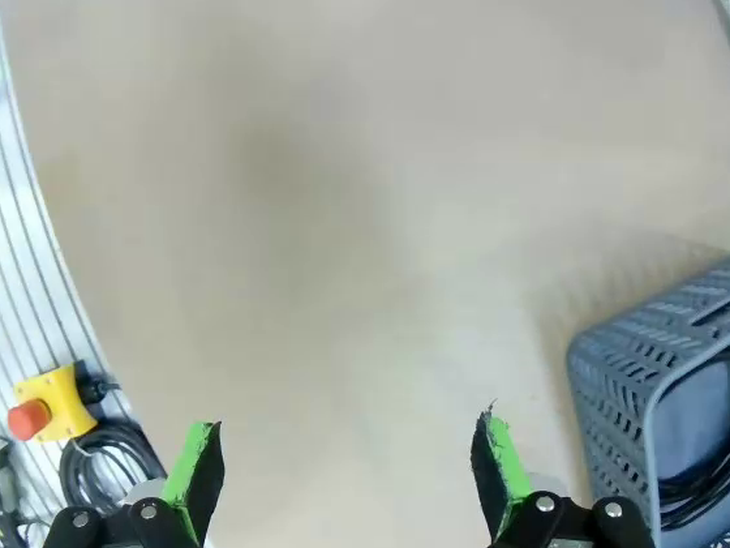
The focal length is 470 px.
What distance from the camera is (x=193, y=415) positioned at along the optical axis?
314mm

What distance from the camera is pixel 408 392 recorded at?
31.3 cm

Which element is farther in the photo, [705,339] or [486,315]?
[486,315]

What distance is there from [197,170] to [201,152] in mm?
13

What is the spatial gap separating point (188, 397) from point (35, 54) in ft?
0.996

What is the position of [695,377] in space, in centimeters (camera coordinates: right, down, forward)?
(26.8, 8.0, 30.9)

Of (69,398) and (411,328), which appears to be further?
(69,398)

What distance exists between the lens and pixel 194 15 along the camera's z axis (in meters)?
0.287

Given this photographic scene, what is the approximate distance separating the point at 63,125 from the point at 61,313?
9.81 inches

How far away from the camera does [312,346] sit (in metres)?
0.309

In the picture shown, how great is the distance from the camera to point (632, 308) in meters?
0.305

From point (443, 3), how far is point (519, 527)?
1.036 ft

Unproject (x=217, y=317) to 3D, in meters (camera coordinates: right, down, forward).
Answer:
(-0.100, 0.029, 0.307)

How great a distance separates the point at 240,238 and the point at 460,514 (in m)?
0.259

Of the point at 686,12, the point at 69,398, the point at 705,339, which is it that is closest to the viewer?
the point at 705,339

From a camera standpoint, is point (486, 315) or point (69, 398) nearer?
point (486, 315)

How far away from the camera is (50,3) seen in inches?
11.07

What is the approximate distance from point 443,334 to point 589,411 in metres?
0.113

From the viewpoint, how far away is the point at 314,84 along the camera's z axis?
293mm

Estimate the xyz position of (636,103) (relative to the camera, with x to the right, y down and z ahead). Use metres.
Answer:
(0.201, -0.128, 0.294)

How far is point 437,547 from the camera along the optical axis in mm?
326

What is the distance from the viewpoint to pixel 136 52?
288 millimetres

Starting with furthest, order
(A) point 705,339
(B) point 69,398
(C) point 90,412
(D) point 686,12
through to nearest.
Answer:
1. (C) point 90,412
2. (B) point 69,398
3. (D) point 686,12
4. (A) point 705,339
